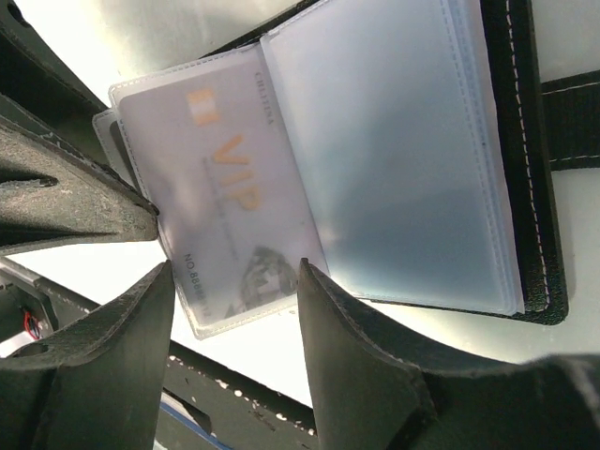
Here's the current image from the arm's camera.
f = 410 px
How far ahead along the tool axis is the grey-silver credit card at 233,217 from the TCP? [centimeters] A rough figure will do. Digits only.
1

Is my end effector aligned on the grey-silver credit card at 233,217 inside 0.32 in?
No

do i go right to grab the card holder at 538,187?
Yes

